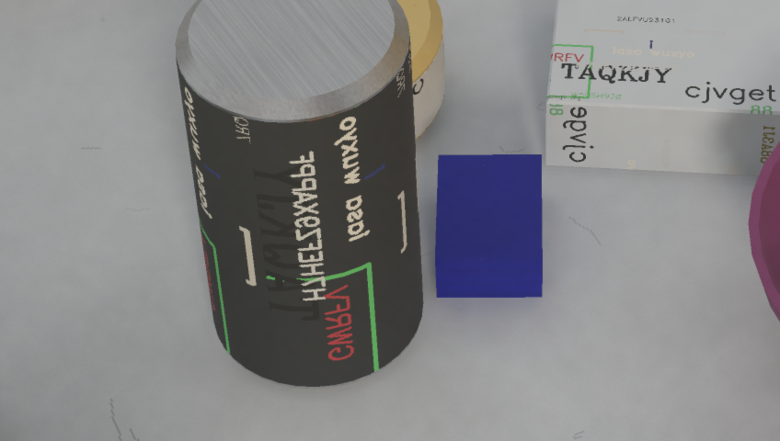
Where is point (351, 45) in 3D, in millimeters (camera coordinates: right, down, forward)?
(-11, -49, 679)

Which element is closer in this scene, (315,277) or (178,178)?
(315,277)

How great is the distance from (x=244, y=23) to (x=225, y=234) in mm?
64

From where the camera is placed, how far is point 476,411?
74.4cm

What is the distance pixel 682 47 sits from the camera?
80.8 cm

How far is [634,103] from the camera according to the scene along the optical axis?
2.595 ft

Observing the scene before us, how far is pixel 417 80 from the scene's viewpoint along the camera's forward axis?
0.803m

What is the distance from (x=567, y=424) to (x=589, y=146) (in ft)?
0.359

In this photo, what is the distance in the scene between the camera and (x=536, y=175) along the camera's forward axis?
2.579 ft

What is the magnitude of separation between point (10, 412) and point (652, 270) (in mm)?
207

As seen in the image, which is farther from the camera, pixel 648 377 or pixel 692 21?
pixel 692 21

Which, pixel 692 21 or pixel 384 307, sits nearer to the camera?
pixel 384 307

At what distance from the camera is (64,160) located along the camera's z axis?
82.7 centimetres

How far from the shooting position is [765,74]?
0.798 m

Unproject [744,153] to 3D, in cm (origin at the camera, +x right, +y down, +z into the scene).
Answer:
(11.6, -2.2, 80.0)

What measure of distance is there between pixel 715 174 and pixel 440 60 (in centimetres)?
9.9

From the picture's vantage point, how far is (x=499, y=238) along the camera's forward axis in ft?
2.518
